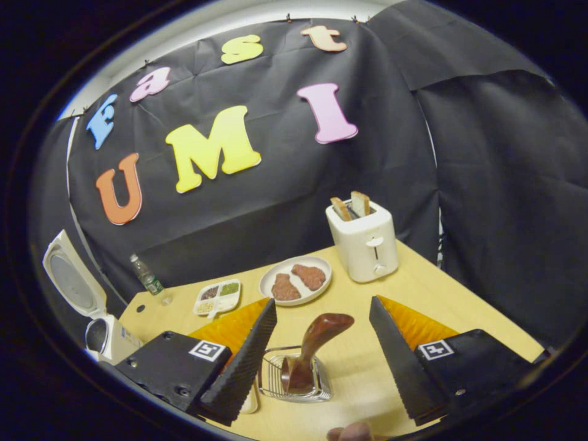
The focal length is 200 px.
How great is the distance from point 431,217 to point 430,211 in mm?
38

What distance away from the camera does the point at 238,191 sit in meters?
0.68

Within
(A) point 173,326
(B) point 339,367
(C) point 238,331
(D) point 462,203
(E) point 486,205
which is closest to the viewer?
(C) point 238,331

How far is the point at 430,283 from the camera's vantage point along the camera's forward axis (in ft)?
1.04

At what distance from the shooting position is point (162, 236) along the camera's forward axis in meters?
0.68

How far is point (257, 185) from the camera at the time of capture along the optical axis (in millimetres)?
679

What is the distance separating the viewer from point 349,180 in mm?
703

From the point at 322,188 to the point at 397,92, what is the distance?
2.108ft

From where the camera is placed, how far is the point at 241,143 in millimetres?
657

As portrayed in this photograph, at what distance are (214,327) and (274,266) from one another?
48.6 cm

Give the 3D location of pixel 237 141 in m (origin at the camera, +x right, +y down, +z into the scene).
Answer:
(-0.219, -0.331, 0.655)

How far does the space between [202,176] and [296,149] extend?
36.6 cm

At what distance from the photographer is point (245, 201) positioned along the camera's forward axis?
68.5cm

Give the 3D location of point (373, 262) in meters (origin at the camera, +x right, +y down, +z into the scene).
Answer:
(0.166, 0.101, 0.379)

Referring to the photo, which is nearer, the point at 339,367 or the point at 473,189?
the point at 339,367

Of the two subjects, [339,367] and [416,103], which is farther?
[416,103]

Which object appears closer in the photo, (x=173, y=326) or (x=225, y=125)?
(x=173, y=326)

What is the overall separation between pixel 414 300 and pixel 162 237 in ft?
2.85

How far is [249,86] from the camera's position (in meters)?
0.61

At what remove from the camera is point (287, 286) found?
47.6 cm

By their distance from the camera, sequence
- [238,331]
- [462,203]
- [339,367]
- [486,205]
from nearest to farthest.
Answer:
[238,331], [339,367], [486,205], [462,203]

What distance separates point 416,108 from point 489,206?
0.59 meters

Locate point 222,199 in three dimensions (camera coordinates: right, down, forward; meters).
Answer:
(-0.261, -0.084, 0.678)
